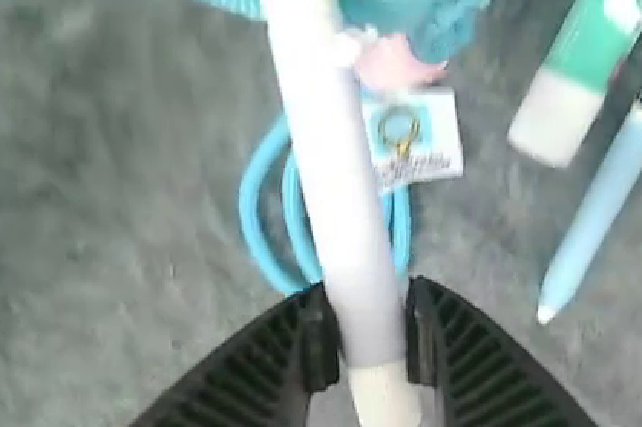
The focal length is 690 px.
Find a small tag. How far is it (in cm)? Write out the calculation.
Pixel: (412, 127)
Opposite edges: (406, 92), (422, 181)
Size in the image = √((422 − 406)² + (181 − 92)²) = 90 px
True size ≈ 2.8 cm
Depth = focal length × true size / size in the image = 690 × 2.8 / 90 = 21.5 cm
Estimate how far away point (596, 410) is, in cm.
23.9
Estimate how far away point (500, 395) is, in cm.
10.2
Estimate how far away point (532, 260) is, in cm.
22.2
